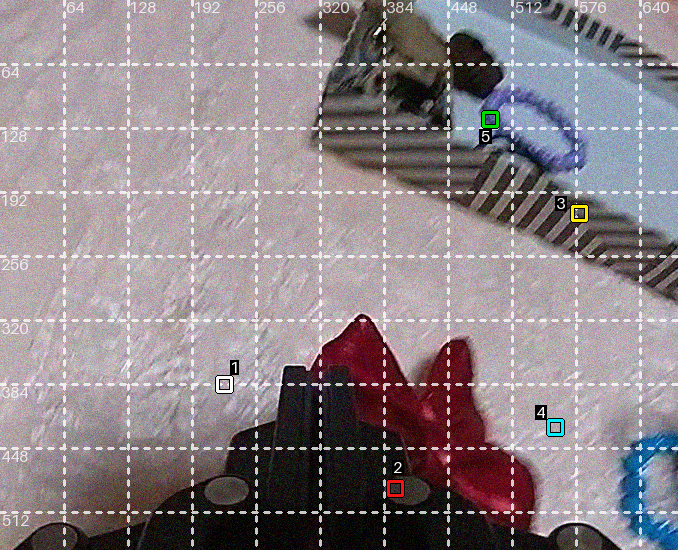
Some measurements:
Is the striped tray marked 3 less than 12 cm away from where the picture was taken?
no

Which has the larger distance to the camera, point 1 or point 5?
point 5

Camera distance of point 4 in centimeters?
20.6 cm

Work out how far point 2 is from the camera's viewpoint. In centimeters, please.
8.2 cm

